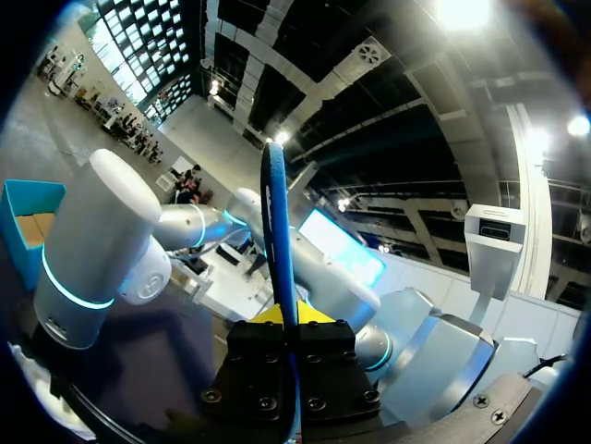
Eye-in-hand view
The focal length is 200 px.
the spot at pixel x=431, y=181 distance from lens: 4.40 m
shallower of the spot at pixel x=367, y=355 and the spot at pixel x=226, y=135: the spot at pixel x=367, y=355
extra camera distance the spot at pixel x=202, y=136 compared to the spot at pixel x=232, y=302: 4.20 m
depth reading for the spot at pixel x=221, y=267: 3.81 m
